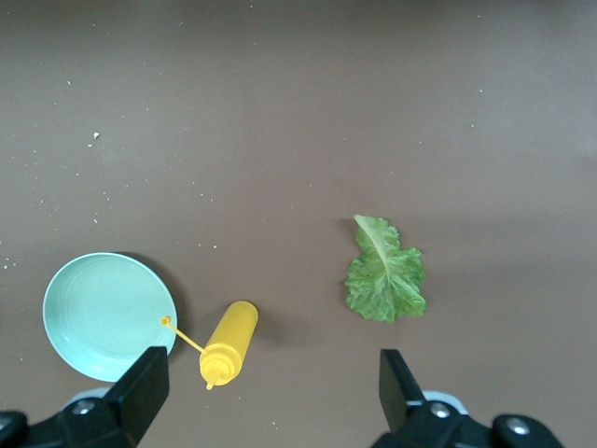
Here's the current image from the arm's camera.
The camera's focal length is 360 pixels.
Input: What lateral offset do the fingertips have to make up to be aligned with the leaf? Answer in inches. Roughly is fine.
Output: 5 inches right
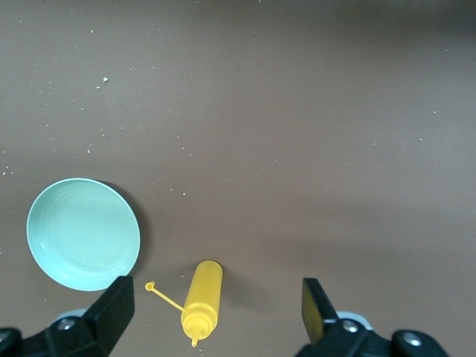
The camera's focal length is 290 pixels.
Input: What lateral offset do the fingertips have to make up to be aligned with the mint green plate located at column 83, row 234? Answer in inches. Roughly is fine.
Output: 10 inches left
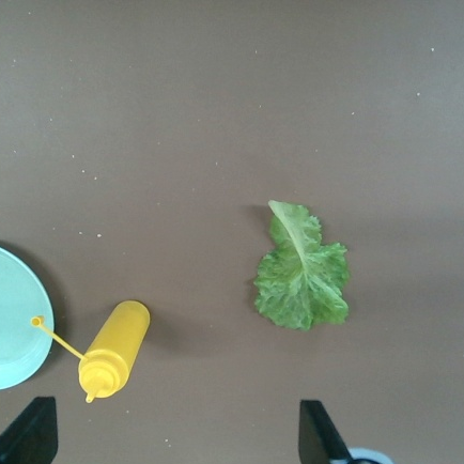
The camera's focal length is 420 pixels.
Input: What lateral offset do the fingertips have to make up to be aligned with the leaf? Answer in inches. Roughly is fine.
Output: 5 inches right
